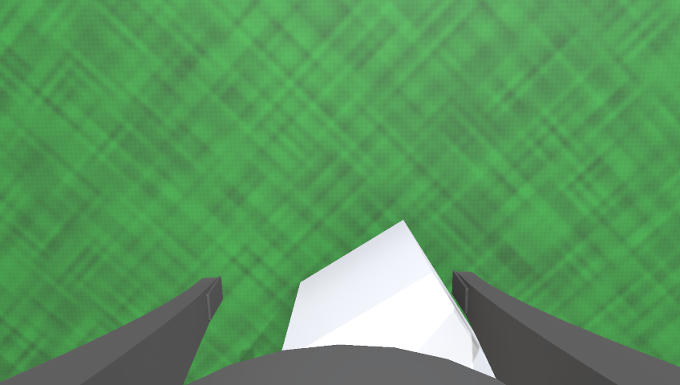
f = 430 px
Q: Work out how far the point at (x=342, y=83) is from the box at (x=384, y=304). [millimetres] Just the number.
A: 98
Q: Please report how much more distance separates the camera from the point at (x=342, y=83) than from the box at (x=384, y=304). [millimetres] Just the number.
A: 54
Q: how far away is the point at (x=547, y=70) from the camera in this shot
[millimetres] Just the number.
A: 181
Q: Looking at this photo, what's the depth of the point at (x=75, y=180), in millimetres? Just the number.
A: 192
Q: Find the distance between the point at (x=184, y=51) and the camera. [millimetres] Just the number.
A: 181
